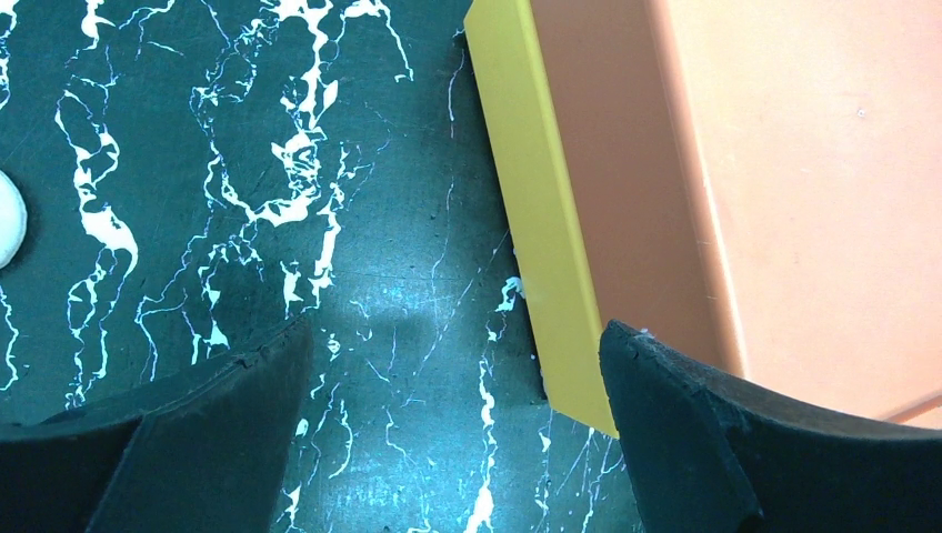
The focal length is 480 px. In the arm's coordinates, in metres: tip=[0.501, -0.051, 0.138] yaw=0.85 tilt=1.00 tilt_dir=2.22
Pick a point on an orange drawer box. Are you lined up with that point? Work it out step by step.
Orange drawer box: at (667, 190)
Spot straight below the gripper: (394, 322)
Gap right in the picture ≈ 0.065 m
Gap up in the picture ≈ 0.044 m
Picture right, in the arm's axes = (cos(yaw), sin(yaw)) = (cos(0.85), sin(0.85)) = (0.660, 0.751)
Picture up, in the arm's axes = (-sin(yaw), cos(yaw)) = (-0.751, 0.660)
Move = gap right · picture right + gap up · picture up = 0.065 · (0.660, 0.751) + 0.044 · (-0.751, 0.660) = (0.010, 0.078) m
New position = tip + move = (0.501, -0.051) + (0.010, 0.078) = (0.511, 0.027) m
Length of the move = √(0.010² + 0.078²) = 0.079 m
Lined up (within 0.02 m)? 0.079 ≥ 0.02, so no
